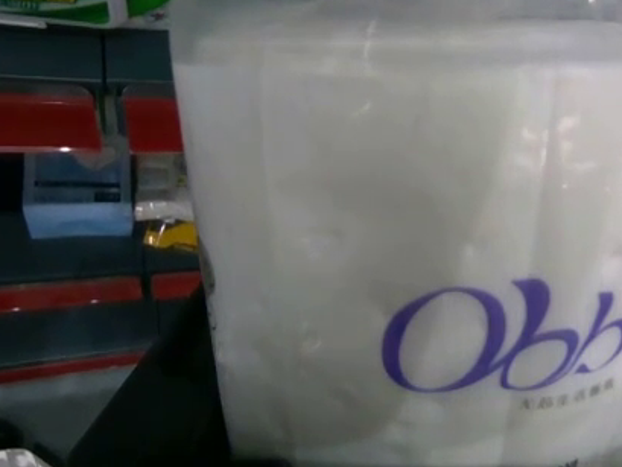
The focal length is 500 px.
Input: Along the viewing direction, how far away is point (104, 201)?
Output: That's 681 mm.
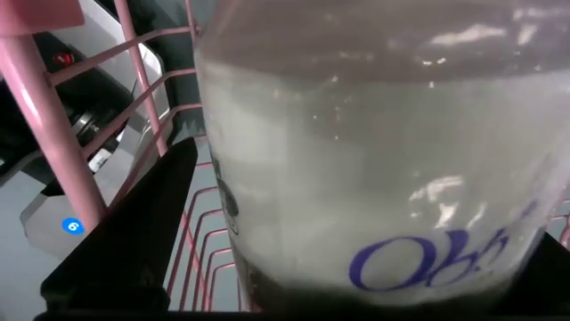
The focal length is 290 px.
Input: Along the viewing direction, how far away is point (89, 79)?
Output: That's 530 mm.
